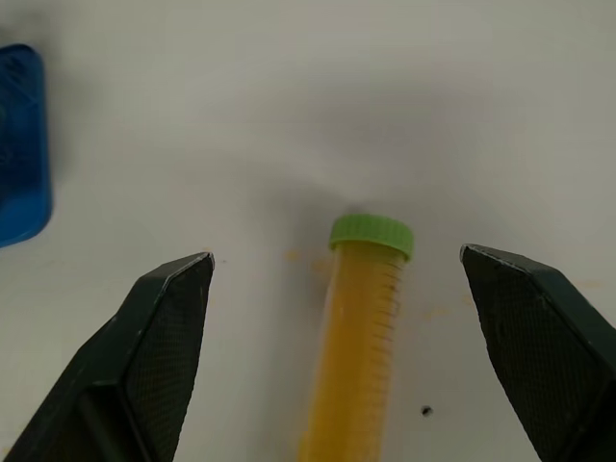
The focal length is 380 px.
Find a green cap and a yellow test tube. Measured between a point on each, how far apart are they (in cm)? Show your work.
Green cap: at (358, 226), depth ≈ 14.8 cm
Yellow test tube: at (371, 245), depth ≈ 14.5 cm
Offset in the image plane ≈ 0.8 cm
Depth offset = 14.8 - 14.5 = 0.3 cm
Straight-line distance = √(offset in the image plane² + depth offset²) = √(0.8² + 0.3²) = 0.9 cm
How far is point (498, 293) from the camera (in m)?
0.083
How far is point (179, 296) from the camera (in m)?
0.076
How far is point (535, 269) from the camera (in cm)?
7.4
